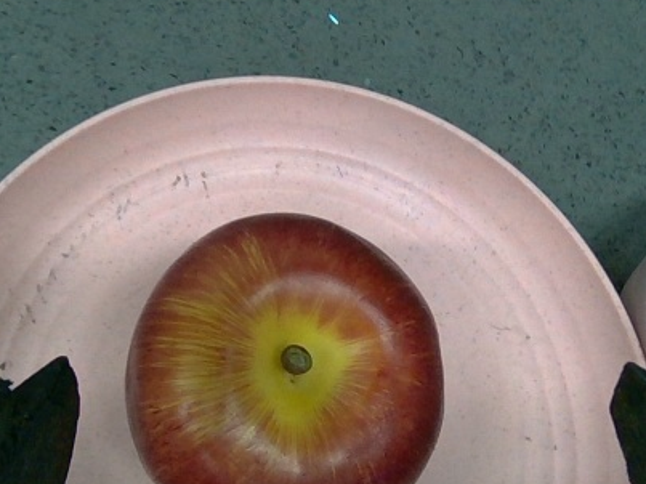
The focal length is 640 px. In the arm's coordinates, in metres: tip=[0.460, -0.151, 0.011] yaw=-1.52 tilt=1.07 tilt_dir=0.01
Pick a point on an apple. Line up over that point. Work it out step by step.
Apple: pixel (286, 390)
Going straight down, the gripper lands at: (309, 451)
Offset right in the image ≈ -0.004 m
Offset up in the image ≈ 0.012 m
Image right, in the arm's axes = (cos(yaw), sin(yaw)) = (cos(-1.52), sin(-1.52)) = (0.051, -0.999)
Image up, in the arm's axes = (-sin(yaw), cos(yaw)) = (0.999, 0.051)
Move = offset right × image right + offset up × image up = -0.004 × (0.051, -0.999) + 0.012 × (0.999, 0.051) = (0.012, 0.005) m
New position = tip + move = (0.460, -0.151) + (0.012, 0.005) = (0.472, -0.146) m
Distance to move = √(0.012² + 0.005²) = 0.013 m
Lined up already (within 0.02 m)? 0.013 < 0.02, so yes
